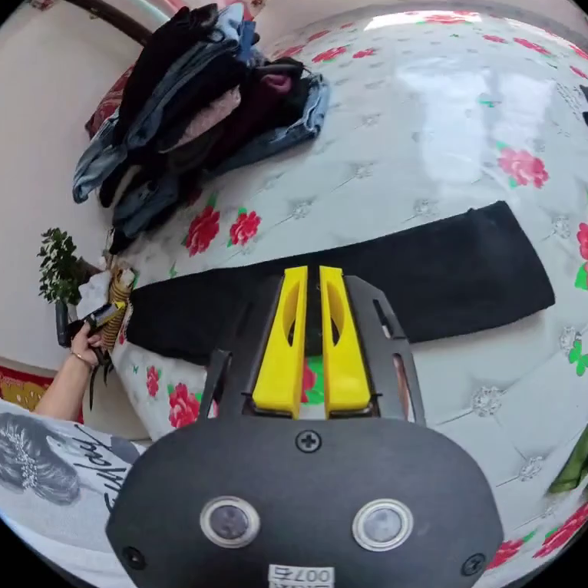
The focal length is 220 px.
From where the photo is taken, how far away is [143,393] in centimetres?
53.6

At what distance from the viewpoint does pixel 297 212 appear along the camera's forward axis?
0.369 metres

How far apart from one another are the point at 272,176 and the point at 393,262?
1.096 feet

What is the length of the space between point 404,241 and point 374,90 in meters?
0.417

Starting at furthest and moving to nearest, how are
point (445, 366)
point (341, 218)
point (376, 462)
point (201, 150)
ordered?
1. point (201, 150)
2. point (341, 218)
3. point (445, 366)
4. point (376, 462)

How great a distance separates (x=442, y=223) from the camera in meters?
0.233

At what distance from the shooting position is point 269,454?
4.5 centimetres

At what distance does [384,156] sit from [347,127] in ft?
0.436

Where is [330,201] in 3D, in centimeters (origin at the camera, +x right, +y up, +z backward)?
(6.1, 15.4, -33.7)

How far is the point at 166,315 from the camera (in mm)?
516

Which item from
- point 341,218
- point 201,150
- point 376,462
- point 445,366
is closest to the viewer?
point 376,462

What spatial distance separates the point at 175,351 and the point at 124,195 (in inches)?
24.65

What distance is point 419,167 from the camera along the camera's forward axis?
0.262 meters

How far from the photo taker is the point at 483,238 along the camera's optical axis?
0.199 m

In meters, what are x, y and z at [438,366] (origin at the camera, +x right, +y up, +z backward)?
(0.162, -0.085, -0.206)

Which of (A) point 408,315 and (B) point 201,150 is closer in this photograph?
(A) point 408,315

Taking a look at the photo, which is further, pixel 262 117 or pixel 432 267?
pixel 262 117

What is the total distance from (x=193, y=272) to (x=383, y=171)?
1.558 feet

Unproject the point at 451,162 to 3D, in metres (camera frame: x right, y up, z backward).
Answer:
(0.239, 0.194, -0.235)

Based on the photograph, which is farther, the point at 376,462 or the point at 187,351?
the point at 187,351

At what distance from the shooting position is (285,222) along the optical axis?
14.90 inches

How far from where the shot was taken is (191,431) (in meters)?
0.050

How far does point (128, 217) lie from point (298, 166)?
2.217ft
